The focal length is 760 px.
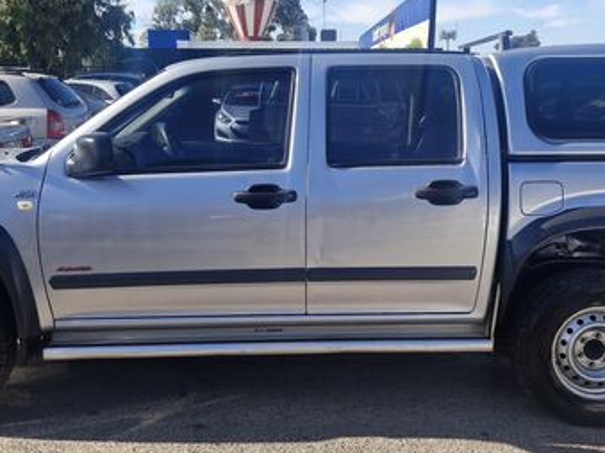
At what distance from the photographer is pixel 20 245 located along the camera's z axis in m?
3.71

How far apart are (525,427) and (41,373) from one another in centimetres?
280

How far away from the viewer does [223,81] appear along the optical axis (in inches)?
154

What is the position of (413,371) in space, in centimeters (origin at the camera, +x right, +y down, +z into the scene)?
(67, 88, 467)

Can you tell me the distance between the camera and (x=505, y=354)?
4.41 meters

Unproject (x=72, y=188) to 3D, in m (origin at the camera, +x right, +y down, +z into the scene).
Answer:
(-1.13, -0.19, 3.71)

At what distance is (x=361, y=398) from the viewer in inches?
169

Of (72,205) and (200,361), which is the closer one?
(72,205)

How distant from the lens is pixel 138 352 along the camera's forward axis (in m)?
3.80

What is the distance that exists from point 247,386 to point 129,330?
33.7 inches

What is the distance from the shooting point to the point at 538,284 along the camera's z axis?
156 inches

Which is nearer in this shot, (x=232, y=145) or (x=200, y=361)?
(x=232, y=145)

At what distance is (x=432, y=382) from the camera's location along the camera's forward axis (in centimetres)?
452

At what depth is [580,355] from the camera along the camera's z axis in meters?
3.96

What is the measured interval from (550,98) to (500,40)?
2.32 feet

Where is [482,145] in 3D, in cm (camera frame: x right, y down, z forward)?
(90, -41, 381)

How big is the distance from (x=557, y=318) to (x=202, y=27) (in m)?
60.2

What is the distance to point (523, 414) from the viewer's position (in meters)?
4.11

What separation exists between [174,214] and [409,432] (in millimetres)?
1607

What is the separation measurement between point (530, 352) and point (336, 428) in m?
1.06

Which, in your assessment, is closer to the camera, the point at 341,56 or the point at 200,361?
the point at 341,56
